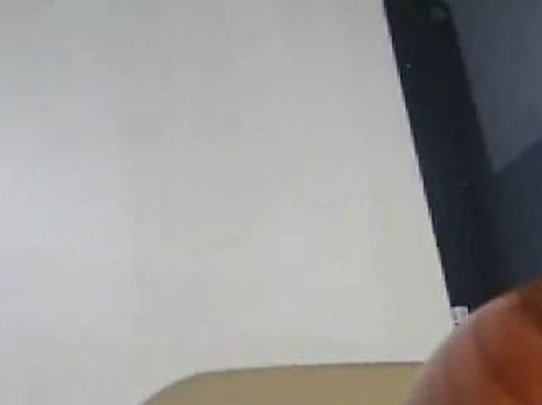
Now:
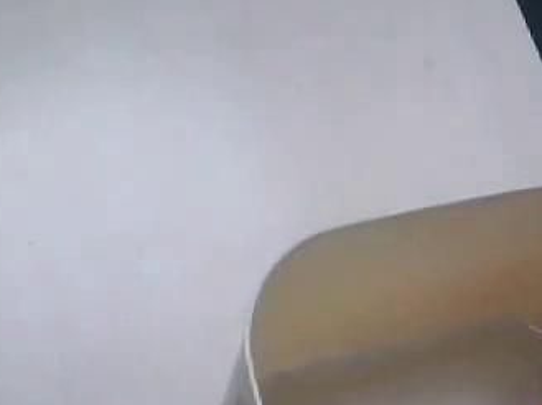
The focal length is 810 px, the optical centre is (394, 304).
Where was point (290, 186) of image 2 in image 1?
[158, 299]
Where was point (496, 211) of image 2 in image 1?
[385, 381]
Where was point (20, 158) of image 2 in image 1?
out of view
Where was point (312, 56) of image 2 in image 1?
[211, 170]
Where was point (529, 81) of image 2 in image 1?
[418, 245]
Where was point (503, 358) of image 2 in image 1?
out of view
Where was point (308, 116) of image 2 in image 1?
[194, 229]
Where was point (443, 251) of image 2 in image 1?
out of view
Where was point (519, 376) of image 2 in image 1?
out of view
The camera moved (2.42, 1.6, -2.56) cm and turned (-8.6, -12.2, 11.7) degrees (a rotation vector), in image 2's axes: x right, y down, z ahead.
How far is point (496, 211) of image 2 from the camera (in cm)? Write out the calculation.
In image 1: (385, 381)
Lens distortion: small
With the camera's turn undone = (385, 381) rotated by (8.6, 12.2, -11.7) degrees = (562, 242)
Parallax in x = 562 - 496 = 66 px
Pixels from centre = 562 - 394 = 168 px
Depth = (focal length * move right - pixels from centre * move ahead) / parallax = (810 * 2.42 - 168 * (-2.56)) / 66 = (1960.2 - (-430.08)) / 66 = 2390.28 / 66 = 36.2 cm
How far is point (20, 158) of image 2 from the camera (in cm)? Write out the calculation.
In image 1: out of view, so can't triangulate
Estimated depth ≈ 43.5 cm
